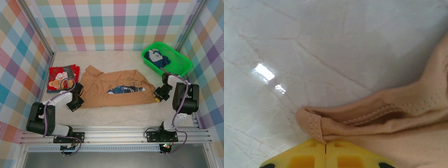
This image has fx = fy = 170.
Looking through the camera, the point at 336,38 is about 7.6 centimeters away.
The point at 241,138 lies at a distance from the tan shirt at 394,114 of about 8.6 centimeters.
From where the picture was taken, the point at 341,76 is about 8.2 centimeters away.
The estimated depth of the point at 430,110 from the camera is 8.3 centimeters.
